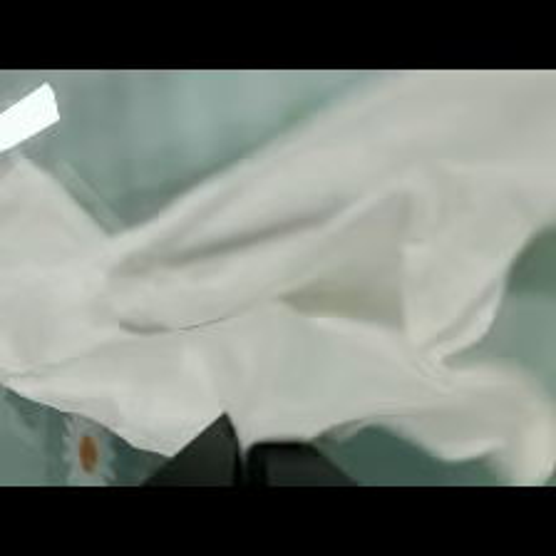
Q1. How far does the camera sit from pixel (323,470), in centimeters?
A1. I'd say 13.9 centimeters.

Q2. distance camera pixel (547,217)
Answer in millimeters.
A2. Looks like 298 millimeters.

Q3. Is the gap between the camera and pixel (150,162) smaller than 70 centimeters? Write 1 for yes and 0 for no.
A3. 1

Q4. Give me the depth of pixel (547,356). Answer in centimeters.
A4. Looks like 30.2 centimeters.

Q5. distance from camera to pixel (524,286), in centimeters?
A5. I'd say 31.1 centimeters.

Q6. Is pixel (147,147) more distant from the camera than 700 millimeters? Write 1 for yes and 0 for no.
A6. 0

